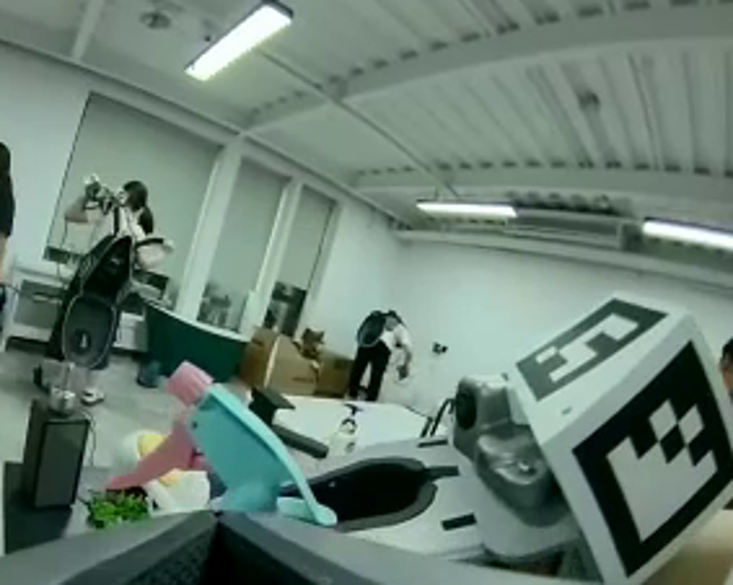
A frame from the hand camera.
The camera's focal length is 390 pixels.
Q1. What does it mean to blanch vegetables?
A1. Boil them briefly, then cool them in ice water

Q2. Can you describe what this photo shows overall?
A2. This is a tilted view of a bright indoor room with white walls, tall windows and long ceiling lights. Close to the camera are a white cube with black-and-white square markers, a light blue object, a pink object and a dark speaker-like box. Several people are in the background, along with some cardboard boxes.

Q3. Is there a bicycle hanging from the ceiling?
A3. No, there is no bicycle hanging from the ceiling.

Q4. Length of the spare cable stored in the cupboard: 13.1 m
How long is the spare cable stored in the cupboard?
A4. The spare cable in the cupboard is 13.1 m long.

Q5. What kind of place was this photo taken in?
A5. An indoor workspace or lab-like room

Q6. From where the camera stands, is the point at (x=242, y=449) or the spot at pixel (x=200, y=40) closer?
A6. It looks like the point at (x=242, y=449) is nearer.

